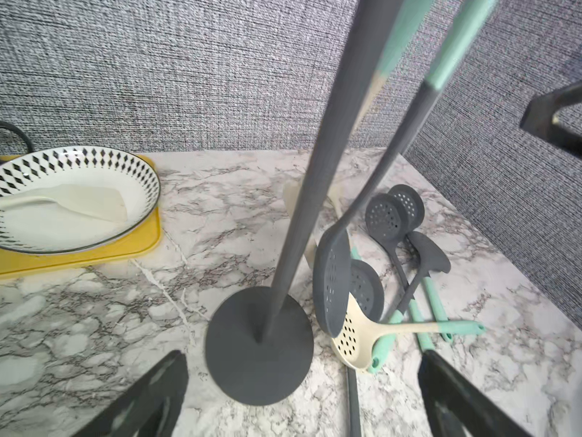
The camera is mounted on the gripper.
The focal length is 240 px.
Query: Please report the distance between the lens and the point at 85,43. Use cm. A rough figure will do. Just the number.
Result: 39
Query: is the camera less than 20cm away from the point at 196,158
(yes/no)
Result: No
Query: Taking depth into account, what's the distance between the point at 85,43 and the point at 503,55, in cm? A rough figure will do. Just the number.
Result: 86
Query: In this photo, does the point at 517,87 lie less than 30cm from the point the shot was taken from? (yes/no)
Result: No
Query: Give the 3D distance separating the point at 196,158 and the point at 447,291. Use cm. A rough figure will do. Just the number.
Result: 55
